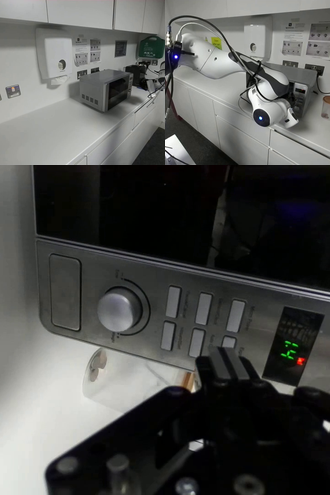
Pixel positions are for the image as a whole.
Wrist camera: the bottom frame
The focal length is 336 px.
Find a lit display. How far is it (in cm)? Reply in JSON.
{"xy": [285, 348], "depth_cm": 21.7}
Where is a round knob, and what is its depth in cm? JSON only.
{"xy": [118, 310], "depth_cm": 23.8}
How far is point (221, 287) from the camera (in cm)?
21.7
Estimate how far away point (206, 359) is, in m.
0.164
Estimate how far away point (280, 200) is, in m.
0.186
